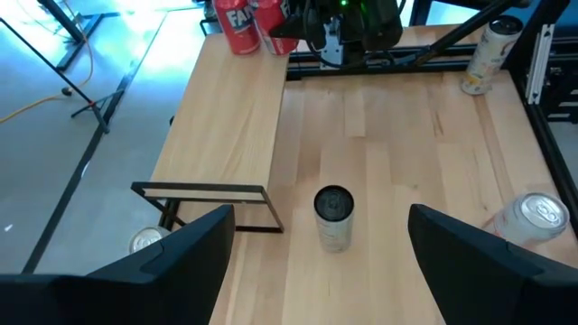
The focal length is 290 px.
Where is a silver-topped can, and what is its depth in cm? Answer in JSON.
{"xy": [530, 221], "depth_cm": 38.0}
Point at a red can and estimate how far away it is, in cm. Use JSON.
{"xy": [239, 13], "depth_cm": 51.5}
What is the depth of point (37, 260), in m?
1.523
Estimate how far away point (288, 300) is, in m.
0.484
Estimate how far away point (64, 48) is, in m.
2.526
